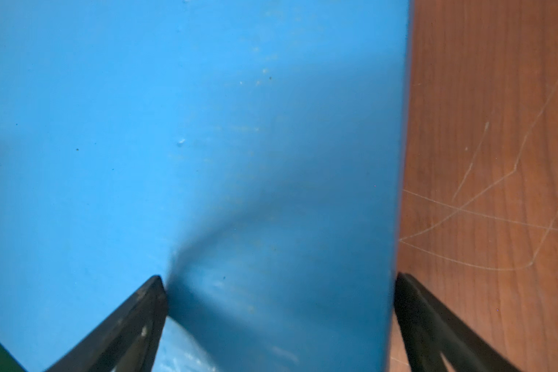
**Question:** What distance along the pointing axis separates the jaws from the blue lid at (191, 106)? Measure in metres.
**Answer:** 0.033

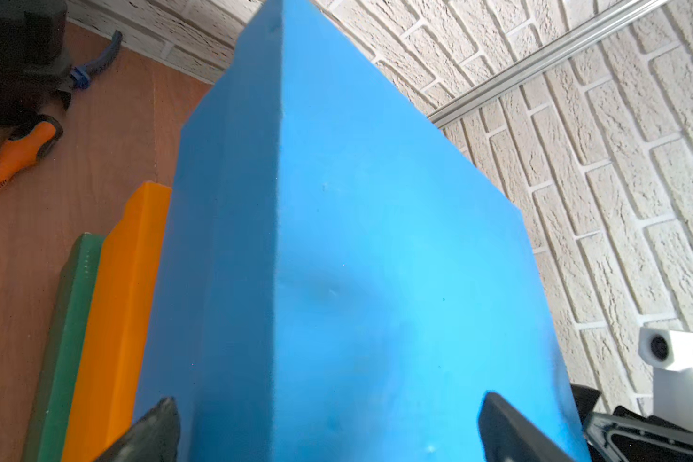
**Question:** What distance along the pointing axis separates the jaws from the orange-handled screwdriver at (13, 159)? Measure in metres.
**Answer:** 0.242

